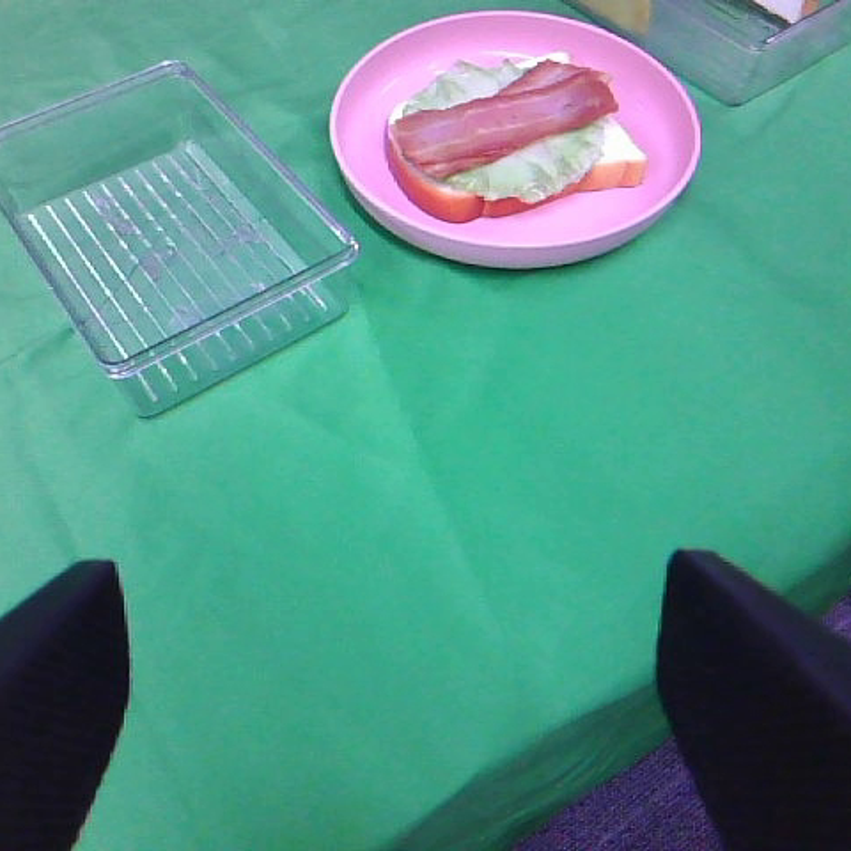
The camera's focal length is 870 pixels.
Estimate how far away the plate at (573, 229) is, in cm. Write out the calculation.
True size ≈ 20.8 cm
Edge pixels: (332, 139), (699, 139)
Size in the image = 699 - 332 = 367 px
Distance from the camera = focal length * true size / size in the image = 870 * 20.8 / 367 = 49.3 cm
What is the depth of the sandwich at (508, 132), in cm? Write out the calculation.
True size ≈ 13.4 cm
Edge pixels: (389, 160), (617, 108)
Size in the image = sqrt((617 - 389)^2 + (160 - 108)^2) = 234 px
Distance from the camera = focal length * true size / size in the image = 870 * 13.4 / 234 = 49.8 cm
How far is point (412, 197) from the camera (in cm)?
50.0
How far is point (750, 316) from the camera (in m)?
0.46
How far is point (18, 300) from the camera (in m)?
0.47
